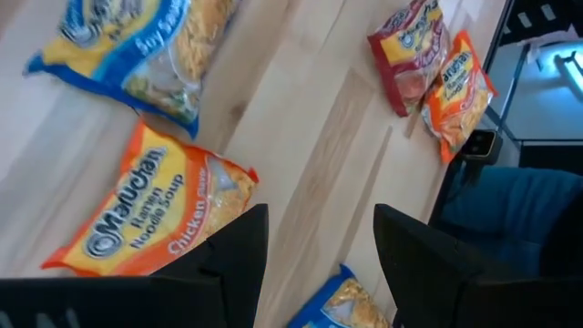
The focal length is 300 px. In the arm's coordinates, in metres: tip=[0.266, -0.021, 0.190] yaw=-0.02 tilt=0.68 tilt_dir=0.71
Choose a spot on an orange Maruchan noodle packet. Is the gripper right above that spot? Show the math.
Orange Maruchan noodle packet: at (178, 195)
Spot straight below the gripper: (212, 204)
Gap right in the image ≈ -0.025 m
Gap up in the image ≈ 0.007 m
Image right, in the arm's axes = (cos(yaw), sin(yaw)) = (cos(-0.02), sin(-0.02)) = (1.000, -0.020)
Image up, in the arm's axes = (-sin(yaw), cos(yaw)) = (0.020, 1.000)
Move = gap right · image right + gap up · image up = -0.025 · (1.000, -0.020) + 0.007 · (0.020, 1.000) = (-0.025, 0.007) m
New position = tip + move = (0.266, -0.021) + (-0.025, 0.007) = (0.241, -0.014) m
Distance to move = √((-0.025)² + 0.007²) = 0.026 m
Lined up (within 0.02 m)? 0.026 ≥ 0.02, so no
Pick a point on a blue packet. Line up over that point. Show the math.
Blue packet: at (130, 50)
Spot straight below the gripper: (212, 204)
Gap right in the image ≈ -0.062 m
Gap up in the image ≈ 0.109 m
Image right, in the arm's axes = (cos(yaw), sin(yaw)) = (cos(-0.02), sin(-0.02)) = (1.000, -0.020)
Image up, in the arm's axes = (-sin(yaw), cos(yaw)) = (0.020, 1.000)
Move = gap right · image right + gap up · image up = -0.062 · (1.000, -0.020) + 0.109 · (0.020, 1.000) = (-0.060, 0.110) m
New position = tip + move = (0.266, -0.021) + (-0.060, 0.110) = (0.206, 0.089) m
Distance to move = √((-0.060)² + 0.110²) = 0.125 m
Lined up to begin with (within 0.02 m)? 0.125 ≥ 0.02, so no
